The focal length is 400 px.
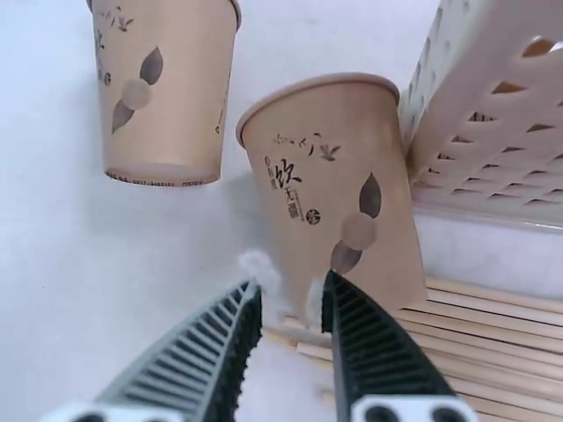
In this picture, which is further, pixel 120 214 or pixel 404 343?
pixel 120 214

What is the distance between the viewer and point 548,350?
7.12 inches

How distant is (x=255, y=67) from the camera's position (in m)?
0.229

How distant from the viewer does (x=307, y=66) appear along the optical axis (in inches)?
8.95

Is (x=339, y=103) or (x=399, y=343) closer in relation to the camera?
(x=399, y=343)

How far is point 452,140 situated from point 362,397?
0.280 feet

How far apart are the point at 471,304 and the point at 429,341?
26 millimetres

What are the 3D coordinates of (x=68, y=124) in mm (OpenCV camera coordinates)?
(-117, -48, 230)

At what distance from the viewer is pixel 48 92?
0.232 meters

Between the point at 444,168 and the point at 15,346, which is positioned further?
the point at 15,346

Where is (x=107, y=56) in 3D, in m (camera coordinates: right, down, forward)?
(-0.066, -0.061, 0.161)

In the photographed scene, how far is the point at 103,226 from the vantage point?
22.0cm

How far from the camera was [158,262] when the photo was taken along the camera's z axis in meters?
0.215

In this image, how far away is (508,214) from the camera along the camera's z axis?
19.5 cm

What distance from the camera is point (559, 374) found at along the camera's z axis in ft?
0.588

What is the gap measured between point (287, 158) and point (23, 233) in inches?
6.50

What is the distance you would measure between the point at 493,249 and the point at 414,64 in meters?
0.108

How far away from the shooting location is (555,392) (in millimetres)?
179

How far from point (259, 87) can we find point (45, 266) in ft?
0.503

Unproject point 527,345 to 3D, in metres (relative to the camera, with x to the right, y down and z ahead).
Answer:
(0.116, 0.063, 0.183)

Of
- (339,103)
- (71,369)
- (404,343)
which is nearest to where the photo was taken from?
(404,343)

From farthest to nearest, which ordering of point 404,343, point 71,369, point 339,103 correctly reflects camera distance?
point 71,369 → point 339,103 → point 404,343

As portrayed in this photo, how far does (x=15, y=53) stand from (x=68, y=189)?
0.090m
